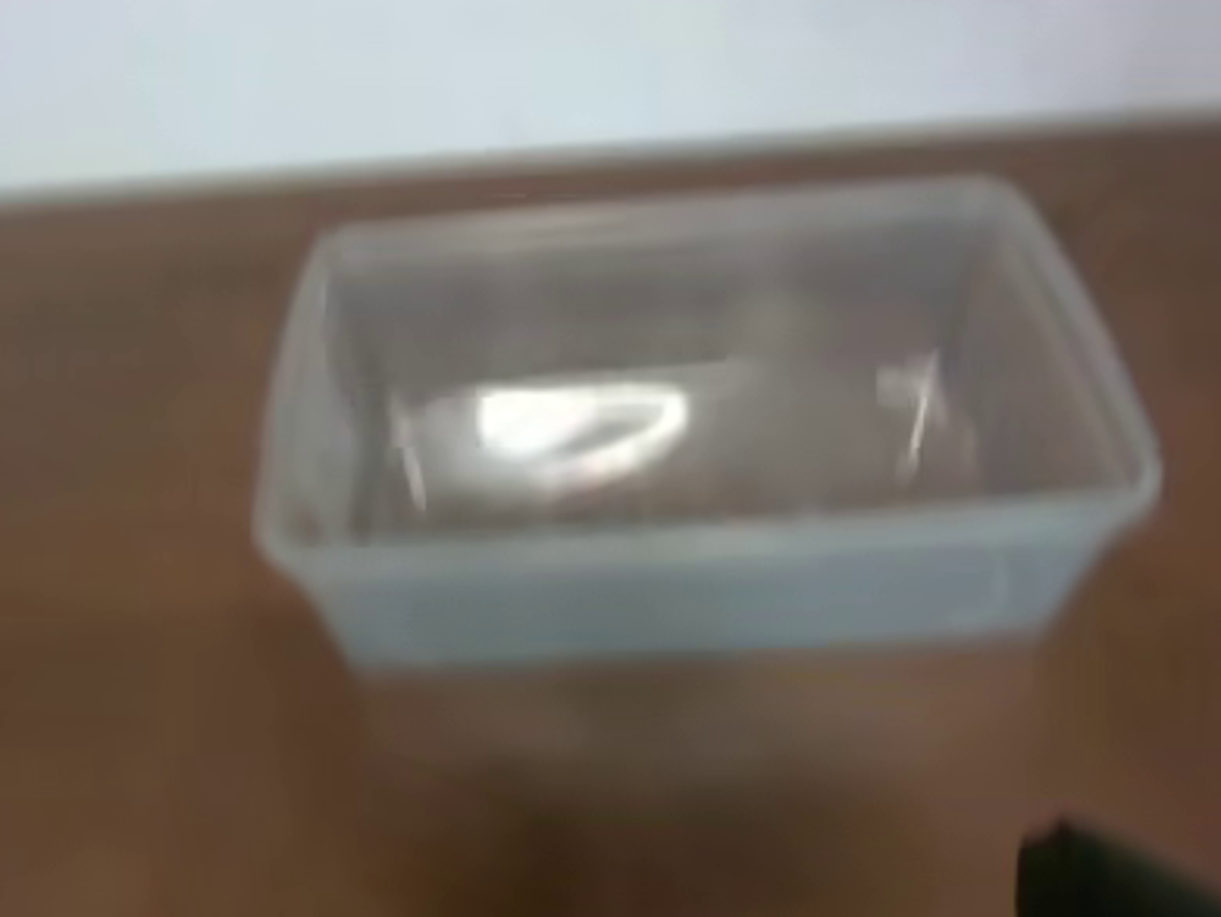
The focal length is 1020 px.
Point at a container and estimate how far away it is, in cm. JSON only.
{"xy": [737, 420], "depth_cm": 51.1}
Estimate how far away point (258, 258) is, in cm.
63.0
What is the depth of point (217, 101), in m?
0.62
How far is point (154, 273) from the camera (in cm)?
62.9
